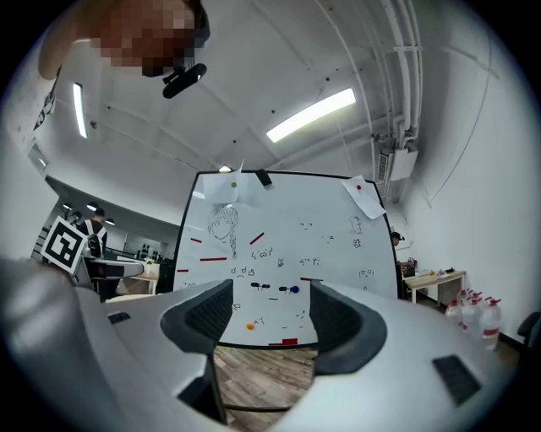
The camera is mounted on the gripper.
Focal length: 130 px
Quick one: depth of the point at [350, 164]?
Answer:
260.0 centimeters
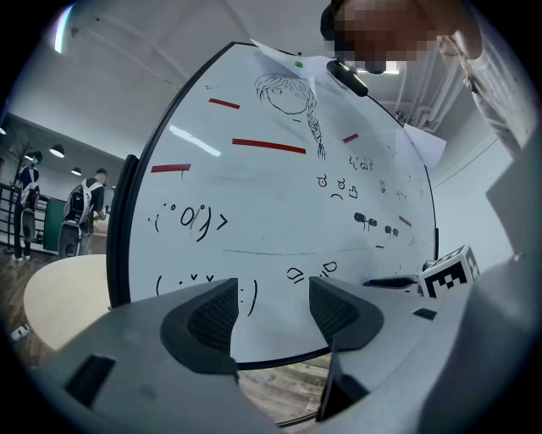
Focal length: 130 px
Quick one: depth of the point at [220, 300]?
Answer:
6.6 centimeters
